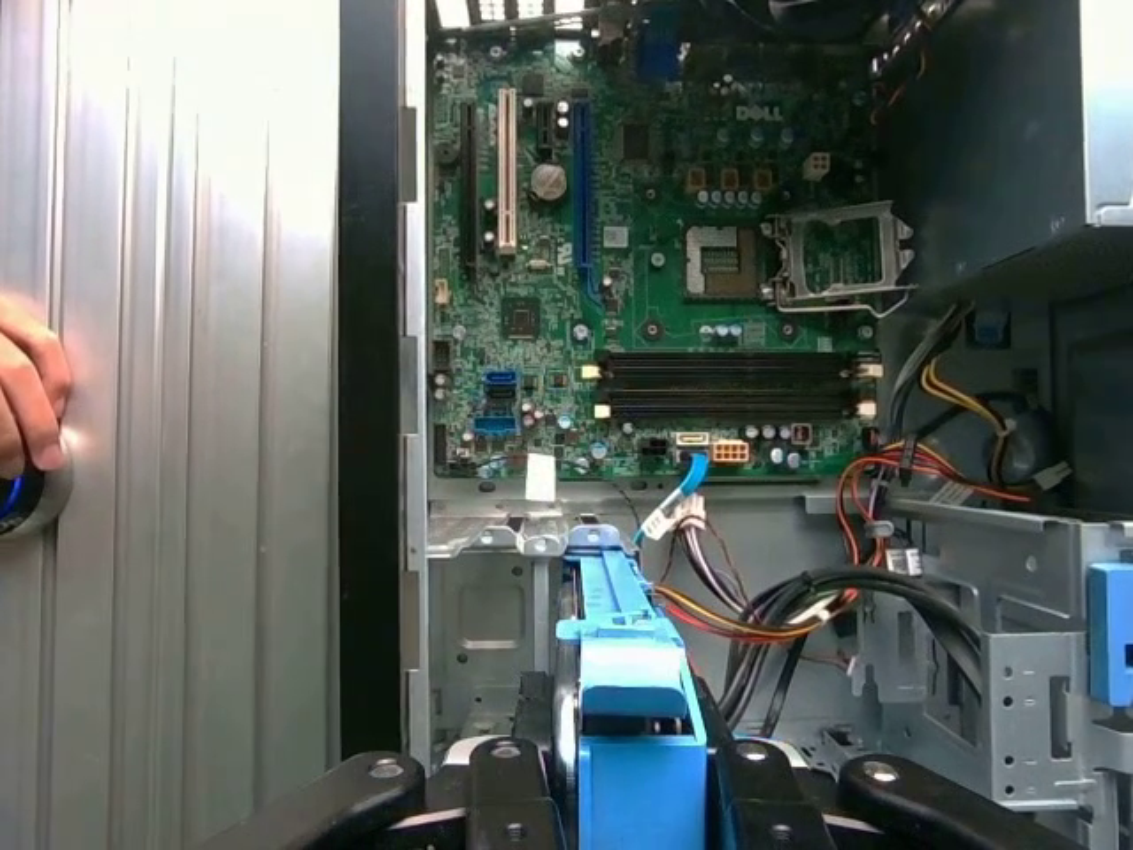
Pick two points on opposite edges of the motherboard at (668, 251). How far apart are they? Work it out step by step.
Physical size ~ 22.6 cm
Edge pixels: (666, 472), (670, 56)
Size in pixels = sqrt((670 - 666)**2 + (472 - 56)**2) = 416 px
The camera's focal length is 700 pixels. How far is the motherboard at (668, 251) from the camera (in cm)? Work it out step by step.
Distance from the camera = focal length * physical size / size in pixels = 700 * 22.6 / 416 = 38.0 cm
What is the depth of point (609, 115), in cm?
38.3
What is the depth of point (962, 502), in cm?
35.0
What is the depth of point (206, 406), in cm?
39.1
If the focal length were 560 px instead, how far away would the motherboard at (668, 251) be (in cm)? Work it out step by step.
Distance from the camera = focal length * physical size / size in pixels = 560 * 22.6 / 416 = 30.4 cm
